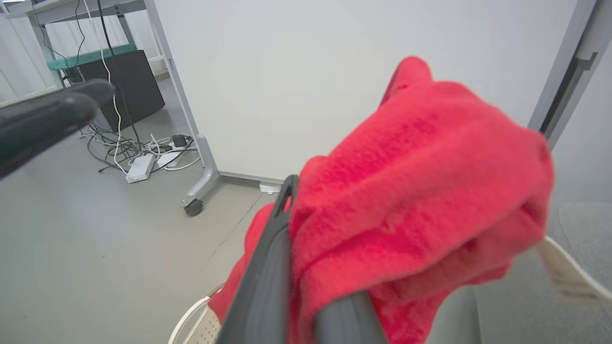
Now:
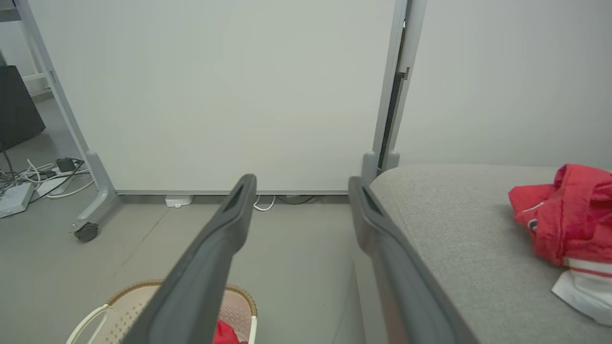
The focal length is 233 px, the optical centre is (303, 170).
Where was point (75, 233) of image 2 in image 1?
[185, 208]
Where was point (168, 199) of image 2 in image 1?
[262, 185]
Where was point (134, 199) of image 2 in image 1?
[232, 180]
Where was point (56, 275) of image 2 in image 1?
[168, 244]
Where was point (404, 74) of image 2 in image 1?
[586, 63]
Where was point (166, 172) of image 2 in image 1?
[262, 160]
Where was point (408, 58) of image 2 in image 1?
[599, 40]
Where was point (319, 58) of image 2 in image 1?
[460, 37]
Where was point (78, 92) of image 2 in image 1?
[191, 79]
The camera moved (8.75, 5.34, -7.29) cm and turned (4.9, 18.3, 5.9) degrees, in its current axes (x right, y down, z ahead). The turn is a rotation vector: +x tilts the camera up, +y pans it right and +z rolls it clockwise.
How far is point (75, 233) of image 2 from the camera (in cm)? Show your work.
In image 1: (185, 208)
Lens distortion: too large to triangulate
Depth by eye ~ 71.5 cm
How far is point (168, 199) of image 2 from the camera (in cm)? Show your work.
In image 1: (262, 185)
Lens distortion: small
With the camera's turn undone = (262, 185) rotated by (-4.9, -18.3, -5.9) degrees = (180, 217)
Disparity in y = 217 - 199 = 18 px
Pixels from centre = 217 - 170 = 47 px
Depth = (focal length * move down - pixels from centre * move ahead) / disparity = (233 * 5.34 - 47 * (-7.29)) / 18 = (1244.22 - (-342.63)) / 18 = 1586.85 / 18 = 88.2 cm
